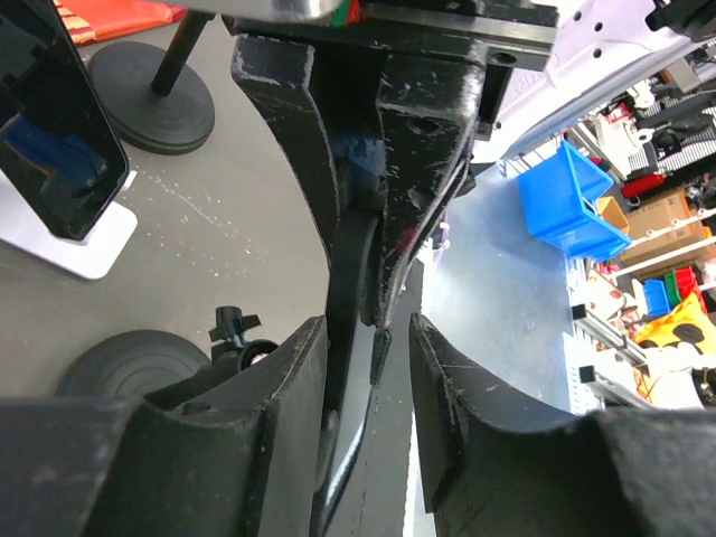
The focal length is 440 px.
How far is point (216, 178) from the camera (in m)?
0.425
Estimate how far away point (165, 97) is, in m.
0.397
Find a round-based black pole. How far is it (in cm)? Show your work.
Location: (158, 101)
Opposite edges: (152, 46), (195, 148)
Apparent size = sqrt((195 - 152)^2 + (148 - 46)^2) = 111 px
Real size: about 10.6 cm
Distance = focal length * real size / apparent size = 440 * 10.6 / 111 = 42.0 cm
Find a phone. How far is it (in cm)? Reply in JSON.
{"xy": [63, 157], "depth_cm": 24.6}
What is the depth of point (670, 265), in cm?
319.6
